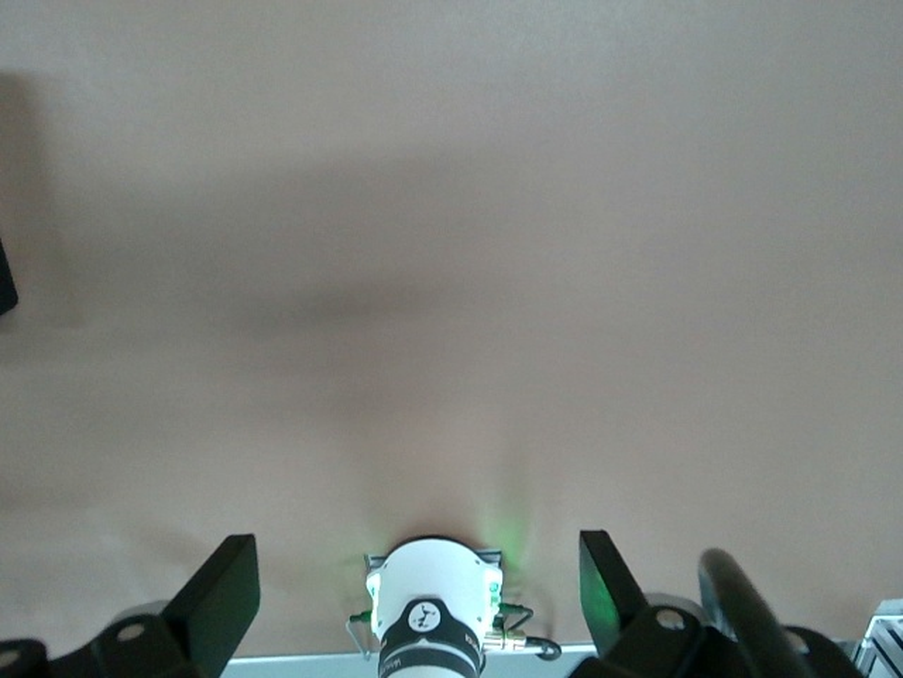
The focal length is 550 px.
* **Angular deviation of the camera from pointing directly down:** 25 degrees
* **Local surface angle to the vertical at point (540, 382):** 90 degrees
